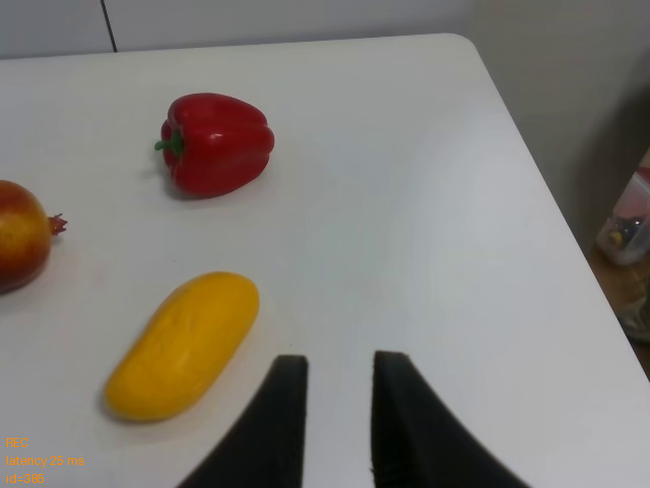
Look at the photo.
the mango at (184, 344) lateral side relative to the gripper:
Left
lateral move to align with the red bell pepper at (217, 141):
Left by 86 millimetres
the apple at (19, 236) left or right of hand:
Left
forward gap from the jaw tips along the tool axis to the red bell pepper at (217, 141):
381 millimetres
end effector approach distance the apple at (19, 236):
302 millimetres
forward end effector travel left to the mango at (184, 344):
233 millimetres
